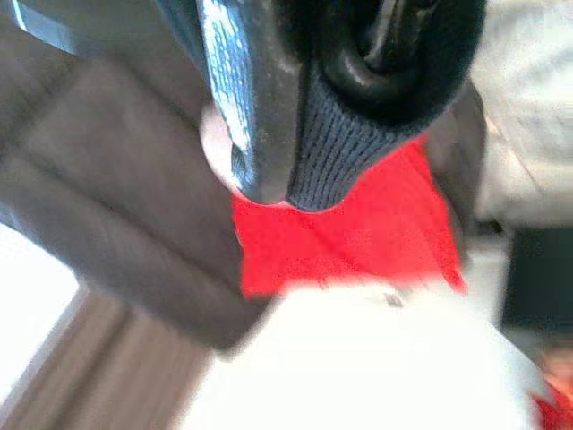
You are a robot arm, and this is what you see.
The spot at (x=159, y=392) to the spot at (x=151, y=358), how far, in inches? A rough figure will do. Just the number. 6
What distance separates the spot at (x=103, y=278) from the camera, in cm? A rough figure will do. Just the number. 92
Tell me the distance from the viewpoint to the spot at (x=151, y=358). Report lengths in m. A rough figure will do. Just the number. 1.27
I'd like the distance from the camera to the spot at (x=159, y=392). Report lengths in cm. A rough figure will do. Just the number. 130
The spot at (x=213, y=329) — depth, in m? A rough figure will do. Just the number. 1.06
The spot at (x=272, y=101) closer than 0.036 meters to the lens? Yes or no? No
